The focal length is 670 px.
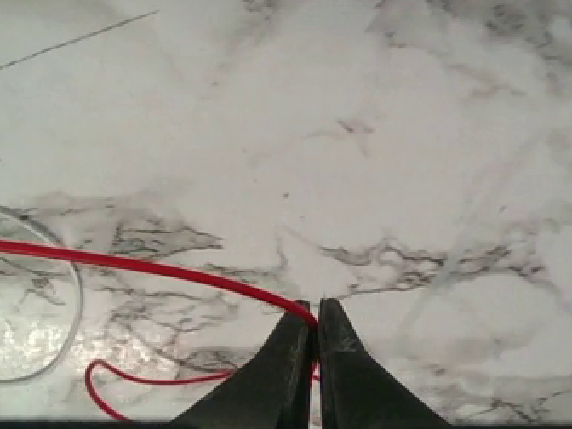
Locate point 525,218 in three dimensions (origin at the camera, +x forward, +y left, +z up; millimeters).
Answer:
(280, -102, -2)

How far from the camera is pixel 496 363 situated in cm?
29.8

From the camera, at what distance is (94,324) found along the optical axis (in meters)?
0.258

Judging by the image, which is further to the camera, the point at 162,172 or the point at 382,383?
the point at 162,172

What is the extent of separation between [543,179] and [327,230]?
0.095 m

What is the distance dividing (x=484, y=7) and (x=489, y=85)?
3.0 cm

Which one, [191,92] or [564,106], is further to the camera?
[564,106]

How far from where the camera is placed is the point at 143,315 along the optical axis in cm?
26.1

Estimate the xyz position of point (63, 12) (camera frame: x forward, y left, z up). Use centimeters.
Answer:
(22.6, 7.3, 6.7)

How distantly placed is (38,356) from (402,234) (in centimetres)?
15.0

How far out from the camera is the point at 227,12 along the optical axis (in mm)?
236

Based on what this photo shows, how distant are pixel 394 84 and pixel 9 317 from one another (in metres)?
0.168

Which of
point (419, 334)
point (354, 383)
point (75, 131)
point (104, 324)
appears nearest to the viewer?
point (354, 383)

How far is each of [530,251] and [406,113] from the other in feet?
0.281

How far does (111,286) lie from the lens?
0.256 m

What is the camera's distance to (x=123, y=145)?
242mm

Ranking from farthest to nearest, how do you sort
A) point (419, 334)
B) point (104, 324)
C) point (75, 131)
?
point (419, 334), point (104, 324), point (75, 131)

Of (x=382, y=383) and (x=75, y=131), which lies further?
(x=75, y=131)

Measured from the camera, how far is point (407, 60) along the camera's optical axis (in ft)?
0.826

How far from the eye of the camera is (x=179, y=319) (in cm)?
26.4

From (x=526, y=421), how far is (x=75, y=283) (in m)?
0.215

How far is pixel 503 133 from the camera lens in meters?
0.267

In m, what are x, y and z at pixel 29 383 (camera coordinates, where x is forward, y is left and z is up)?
(0.260, 0.098, -0.065)
